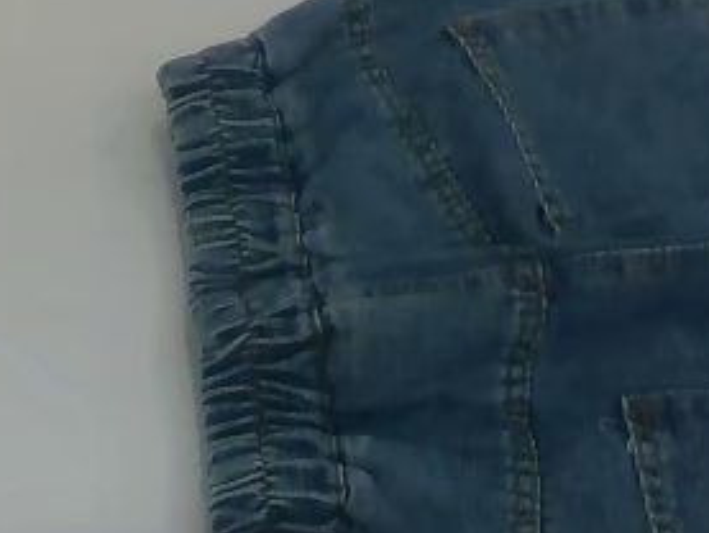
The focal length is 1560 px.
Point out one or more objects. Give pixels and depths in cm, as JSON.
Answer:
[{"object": "waistband", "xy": [257, 370], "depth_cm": 44.3}]

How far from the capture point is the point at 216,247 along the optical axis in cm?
47.2

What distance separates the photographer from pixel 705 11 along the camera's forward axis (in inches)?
21.61

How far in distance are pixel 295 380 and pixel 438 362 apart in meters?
0.041

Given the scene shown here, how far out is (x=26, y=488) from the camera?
16.54 inches

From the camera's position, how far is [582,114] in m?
0.517

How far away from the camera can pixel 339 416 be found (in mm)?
438

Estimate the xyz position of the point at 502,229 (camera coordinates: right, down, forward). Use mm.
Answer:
(45, -11, 487)

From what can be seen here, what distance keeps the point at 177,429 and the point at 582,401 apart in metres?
0.115

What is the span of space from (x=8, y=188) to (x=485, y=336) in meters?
0.158

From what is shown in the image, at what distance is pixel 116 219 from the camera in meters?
0.486

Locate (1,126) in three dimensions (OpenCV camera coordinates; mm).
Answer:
(-114, -45, 508)

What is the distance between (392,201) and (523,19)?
0.305 feet

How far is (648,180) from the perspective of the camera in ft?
1.644

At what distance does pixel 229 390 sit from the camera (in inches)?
17.19
